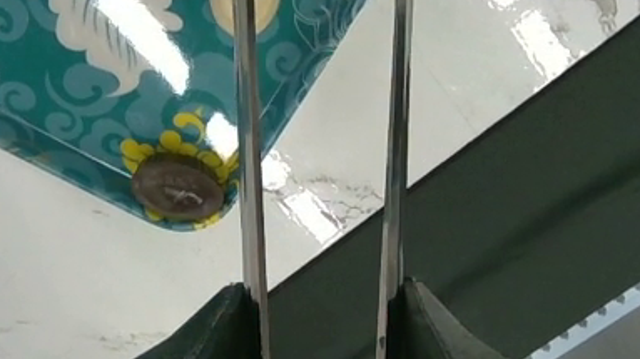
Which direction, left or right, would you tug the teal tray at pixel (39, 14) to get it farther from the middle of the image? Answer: Left.
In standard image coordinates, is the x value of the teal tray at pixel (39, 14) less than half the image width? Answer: Yes.
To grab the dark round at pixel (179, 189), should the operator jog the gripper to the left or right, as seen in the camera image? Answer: Left.
